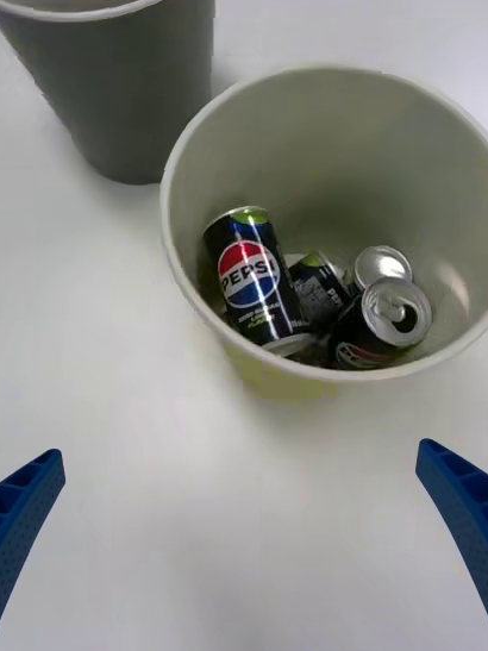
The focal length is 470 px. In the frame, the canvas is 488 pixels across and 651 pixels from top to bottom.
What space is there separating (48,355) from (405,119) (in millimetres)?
379

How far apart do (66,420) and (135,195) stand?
0.256 metres

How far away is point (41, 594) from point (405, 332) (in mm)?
371

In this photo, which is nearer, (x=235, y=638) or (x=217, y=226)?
(x=217, y=226)

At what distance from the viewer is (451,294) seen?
336 millimetres

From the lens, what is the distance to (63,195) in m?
0.525

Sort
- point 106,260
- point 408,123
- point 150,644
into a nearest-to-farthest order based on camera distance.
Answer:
1. point 408,123
2. point 150,644
3. point 106,260

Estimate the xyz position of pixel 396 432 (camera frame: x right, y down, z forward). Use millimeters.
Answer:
(147, 103, 452)

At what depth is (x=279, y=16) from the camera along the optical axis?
61.2cm

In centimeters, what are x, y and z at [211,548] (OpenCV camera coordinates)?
(-2.9, 19.9, 41.6)

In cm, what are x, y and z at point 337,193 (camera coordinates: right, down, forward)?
(7.9, -11.2, 39.9)

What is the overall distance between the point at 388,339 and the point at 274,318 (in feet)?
0.255

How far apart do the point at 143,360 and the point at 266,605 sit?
25.0 centimetres

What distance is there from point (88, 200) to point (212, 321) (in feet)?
1.147

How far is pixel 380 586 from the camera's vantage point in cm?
41.0

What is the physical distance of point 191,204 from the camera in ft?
1.023

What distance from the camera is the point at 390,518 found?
42.8 centimetres

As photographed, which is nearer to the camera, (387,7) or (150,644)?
(150,644)

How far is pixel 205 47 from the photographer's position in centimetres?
40.6

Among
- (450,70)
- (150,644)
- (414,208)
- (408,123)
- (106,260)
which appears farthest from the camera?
(450,70)

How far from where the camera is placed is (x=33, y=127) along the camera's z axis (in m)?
0.553

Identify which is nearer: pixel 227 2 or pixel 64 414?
pixel 64 414

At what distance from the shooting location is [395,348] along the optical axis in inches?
12.44
